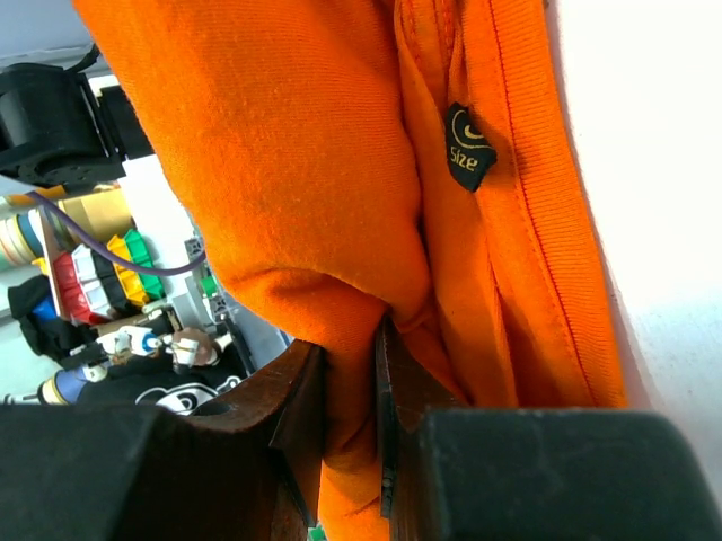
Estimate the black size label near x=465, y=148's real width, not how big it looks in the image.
Around 1.0 centimeters.
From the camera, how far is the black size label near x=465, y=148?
Around 9.6 centimeters.
